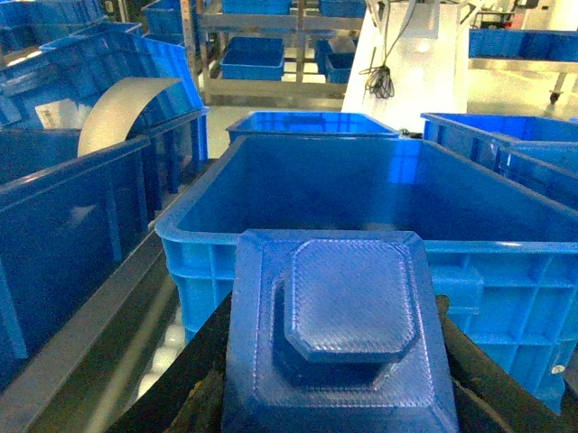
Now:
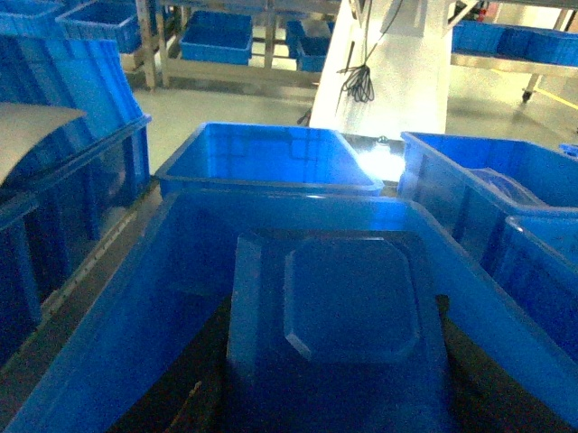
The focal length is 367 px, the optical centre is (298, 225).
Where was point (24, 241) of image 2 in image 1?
[142, 168]
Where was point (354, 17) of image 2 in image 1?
[375, 26]
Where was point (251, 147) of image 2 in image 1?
[292, 130]
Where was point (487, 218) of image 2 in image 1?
[490, 155]
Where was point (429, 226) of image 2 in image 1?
[436, 148]
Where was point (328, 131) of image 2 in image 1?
[357, 114]
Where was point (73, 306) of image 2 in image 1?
hidden
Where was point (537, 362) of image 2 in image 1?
[502, 193]
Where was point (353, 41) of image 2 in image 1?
[375, 47]
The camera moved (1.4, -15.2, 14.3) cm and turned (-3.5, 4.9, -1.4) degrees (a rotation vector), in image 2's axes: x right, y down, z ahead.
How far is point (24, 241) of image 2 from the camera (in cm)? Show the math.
In image 1: (142, 168)
Lens distortion: small
Without the rotation = (142, 168) rotated by (3.5, -4.9, 1.4) degrees = (103, 137)
Shift in y = 137 − 241 = -104 px
Pixels from centre = 137 − 225 = -88 px
Depth = (focal length × move down − pixels from centre × move ahead) / shift = (367 × (-15.2) − (-88) × 14.3) / (-104) = (-5578.4 − (-1258.4)) / (-104) = -4320 / (-104) = 41.5 cm
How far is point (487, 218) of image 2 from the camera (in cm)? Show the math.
In image 1: (490, 155)
Lens distortion: small
Without the rotation = (490, 155) rotated by (3.5, -4.9, 1.4) degrees = (456, 139)
Shift in y = 139 − 218 = -79 px
Pixels from centre = 139 − 225 = -86 px
Depth = (focal length × move down − pixels from centre × move ahead) / shift = (367 × (-15.2) − (-86) × 14.3) / (-79) = (-5578.4 − (-1229.8)) / (-79) = -4348.6 / (-79) = 55.0 cm
